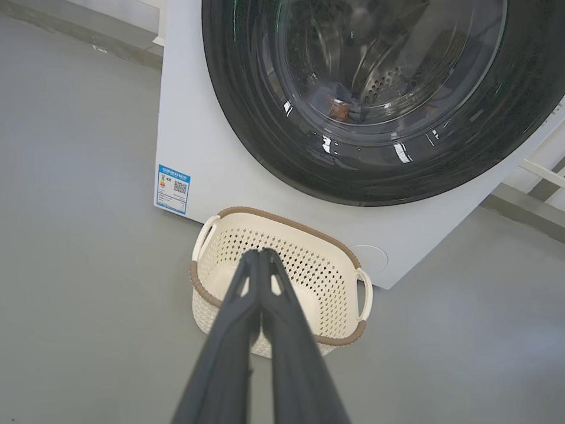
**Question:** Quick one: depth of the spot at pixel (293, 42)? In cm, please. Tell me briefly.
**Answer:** It's about 41.0 cm away.

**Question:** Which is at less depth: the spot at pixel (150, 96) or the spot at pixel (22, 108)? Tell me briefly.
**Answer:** the spot at pixel (22, 108)

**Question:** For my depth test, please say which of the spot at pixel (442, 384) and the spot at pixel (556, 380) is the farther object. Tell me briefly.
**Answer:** The spot at pixel (556, 380), by depth.

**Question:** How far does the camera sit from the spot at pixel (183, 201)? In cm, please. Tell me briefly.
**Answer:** The camera is 58.8 cm from the spot at pixel (183, 201).

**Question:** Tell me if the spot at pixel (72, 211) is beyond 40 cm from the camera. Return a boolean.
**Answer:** true

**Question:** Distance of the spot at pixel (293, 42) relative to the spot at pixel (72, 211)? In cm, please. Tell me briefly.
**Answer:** It comes to 52.0 cm.

